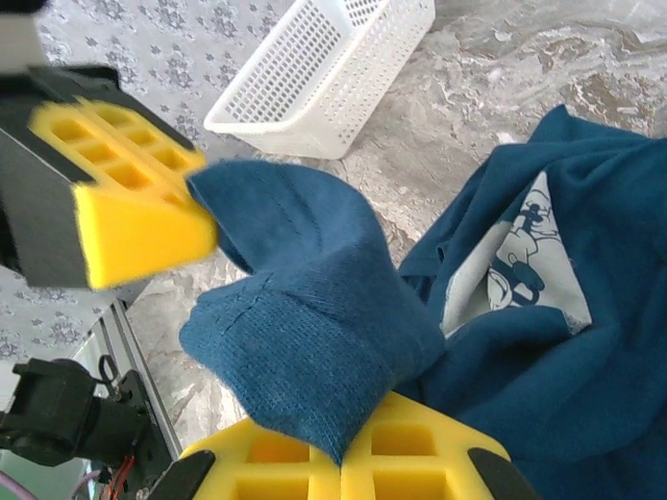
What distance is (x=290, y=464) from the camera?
60 mm

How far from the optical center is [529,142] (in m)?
0.34

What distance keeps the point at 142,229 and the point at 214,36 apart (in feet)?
2.20

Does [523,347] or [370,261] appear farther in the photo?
[523,347]

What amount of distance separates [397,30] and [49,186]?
0.51 metres

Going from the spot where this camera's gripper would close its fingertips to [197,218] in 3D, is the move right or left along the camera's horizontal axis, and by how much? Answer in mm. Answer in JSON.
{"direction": "left", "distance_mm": 42}

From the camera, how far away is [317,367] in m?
0.06

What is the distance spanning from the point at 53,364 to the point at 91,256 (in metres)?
0.37

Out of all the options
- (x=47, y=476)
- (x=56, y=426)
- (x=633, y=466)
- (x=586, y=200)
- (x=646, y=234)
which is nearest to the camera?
(x=633, y=466)

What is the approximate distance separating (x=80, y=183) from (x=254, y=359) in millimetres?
81

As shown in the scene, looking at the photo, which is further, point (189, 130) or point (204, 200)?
point (189, 130)

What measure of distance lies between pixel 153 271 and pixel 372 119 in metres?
0.47

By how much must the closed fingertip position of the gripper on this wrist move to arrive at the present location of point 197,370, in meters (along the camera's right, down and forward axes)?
(-0.165, 0.107, 0.389)

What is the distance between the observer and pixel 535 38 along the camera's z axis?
1.477 ft

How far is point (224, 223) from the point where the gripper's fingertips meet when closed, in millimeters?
59

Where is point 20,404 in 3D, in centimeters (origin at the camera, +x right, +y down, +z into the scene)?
(-28.8, 14.1, 36.8)

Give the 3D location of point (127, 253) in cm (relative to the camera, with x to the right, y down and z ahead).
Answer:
(-6.1, 0.1, 12.0)

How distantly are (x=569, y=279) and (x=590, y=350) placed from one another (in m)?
0.04

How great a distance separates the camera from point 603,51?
15.13 inches

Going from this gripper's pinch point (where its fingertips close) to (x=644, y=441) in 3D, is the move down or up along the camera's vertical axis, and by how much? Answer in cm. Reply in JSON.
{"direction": "down", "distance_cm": 6.3}

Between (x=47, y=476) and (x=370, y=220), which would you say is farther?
(x=47, y=476)

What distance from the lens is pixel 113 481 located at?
17.17 inches

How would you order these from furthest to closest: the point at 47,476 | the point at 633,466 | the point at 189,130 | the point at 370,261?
the point at 189,130, the point at 47,476, the point at 633,466, the point at 370,261

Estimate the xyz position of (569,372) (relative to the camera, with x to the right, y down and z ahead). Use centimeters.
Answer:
(12.0, 6.2, 20.6)

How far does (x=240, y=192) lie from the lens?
0.386ft

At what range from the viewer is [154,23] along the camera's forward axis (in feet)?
2.02

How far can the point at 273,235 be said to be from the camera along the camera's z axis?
11.0 centimetres
